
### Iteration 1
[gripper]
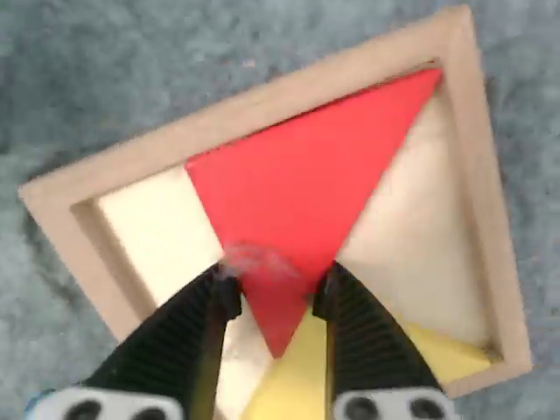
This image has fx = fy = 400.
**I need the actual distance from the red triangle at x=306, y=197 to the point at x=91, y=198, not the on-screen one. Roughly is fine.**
roughly 0.06 m

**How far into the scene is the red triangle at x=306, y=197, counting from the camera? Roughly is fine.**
roughly 0.11 m


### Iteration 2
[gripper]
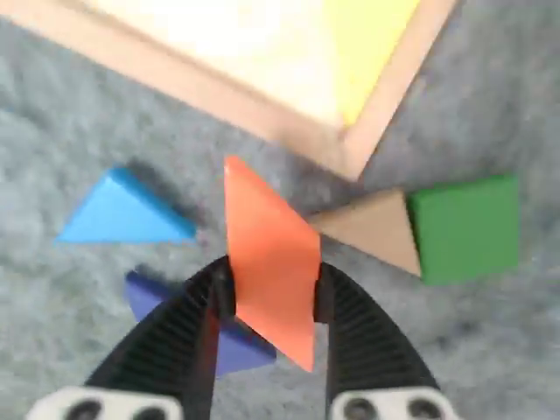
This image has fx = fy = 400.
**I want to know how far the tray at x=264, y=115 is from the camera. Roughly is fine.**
roughly 0.13 m

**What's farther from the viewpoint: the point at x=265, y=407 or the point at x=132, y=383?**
the point at x=265, y=407

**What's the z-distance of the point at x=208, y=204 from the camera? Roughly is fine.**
roughly 0.14 m


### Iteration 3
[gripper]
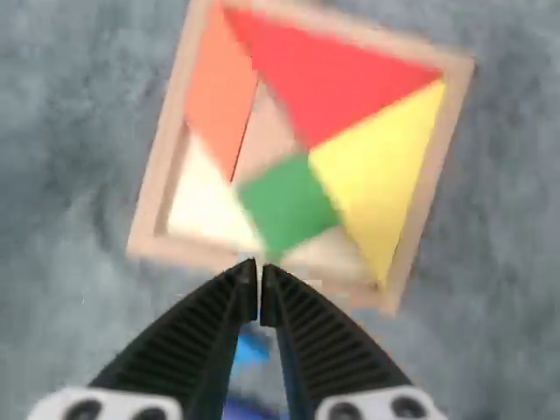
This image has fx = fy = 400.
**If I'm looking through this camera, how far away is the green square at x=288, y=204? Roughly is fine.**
roughly 0.17 m

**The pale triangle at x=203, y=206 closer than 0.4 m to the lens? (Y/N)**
Y

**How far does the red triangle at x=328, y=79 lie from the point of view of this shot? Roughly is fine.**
roughly 0.17 m


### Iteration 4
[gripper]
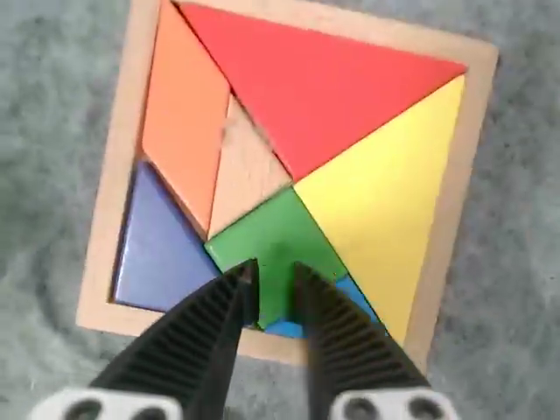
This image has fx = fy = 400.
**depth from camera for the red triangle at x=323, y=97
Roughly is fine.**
roughly 0.14 m

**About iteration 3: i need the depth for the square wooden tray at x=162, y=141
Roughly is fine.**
roughly 0.17 m

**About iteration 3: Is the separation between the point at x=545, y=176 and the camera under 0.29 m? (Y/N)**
Y

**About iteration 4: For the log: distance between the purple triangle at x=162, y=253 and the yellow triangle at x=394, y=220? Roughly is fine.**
roughly 0.08 m

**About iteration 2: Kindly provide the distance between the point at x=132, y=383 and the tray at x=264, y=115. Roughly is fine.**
roughly 0.08 m

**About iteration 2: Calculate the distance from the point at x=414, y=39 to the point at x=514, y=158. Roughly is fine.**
roughly 0.06 m

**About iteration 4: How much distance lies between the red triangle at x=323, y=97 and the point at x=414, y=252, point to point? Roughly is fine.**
roughly 0.06 m

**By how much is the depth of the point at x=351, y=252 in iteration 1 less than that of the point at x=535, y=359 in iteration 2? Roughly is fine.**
0.04 m

